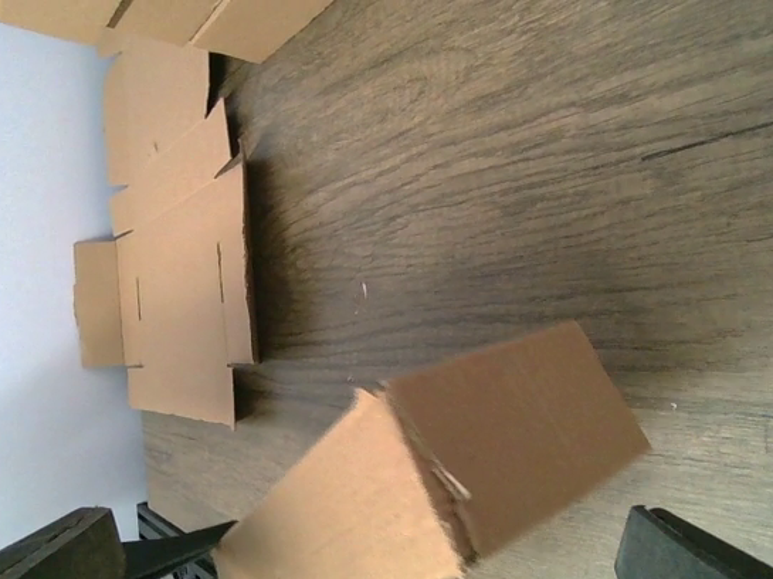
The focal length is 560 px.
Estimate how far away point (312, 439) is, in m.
0.434
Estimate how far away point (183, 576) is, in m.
0.627
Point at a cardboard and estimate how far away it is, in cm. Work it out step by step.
Position in the image: (441, 467)
Endpoints: (386, 387), (456, 577)
Size in pixels = √((456 − 386)² + (577 − 387)²) = 202 px
Physical size ≈ 4.7 cm
Depth = focal length × physical size / size in pixels = 560 × 4.7 / 202 = 13.0 cm
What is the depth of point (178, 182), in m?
0.606
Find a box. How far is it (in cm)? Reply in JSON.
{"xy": [246, 29], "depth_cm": 40.5}
